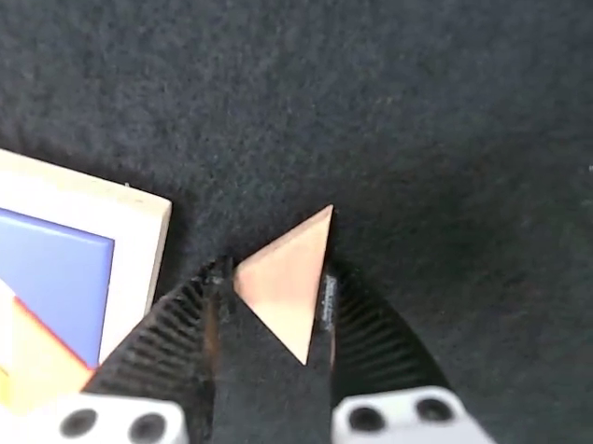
* **nearer the camera, pixel (402, 62) or the peach triangle at (289, 287):** pixel (402, 62)
* **farther from camera (pixel (558, 406) vs pixel (373, 161)):** pixel (558, 406)
* **pixel (135, 365) or pixel (224, 210) farther away:** pixel (224, 210)
* **depth of pixel (197, 384) (metres):** 0.085
* **sensor-to-pixel (454, 359) distance (metres):** 0.140
* **Euclidean pixel (454, 359)–the peach triangle at (289, 287) (metres):** 0.063
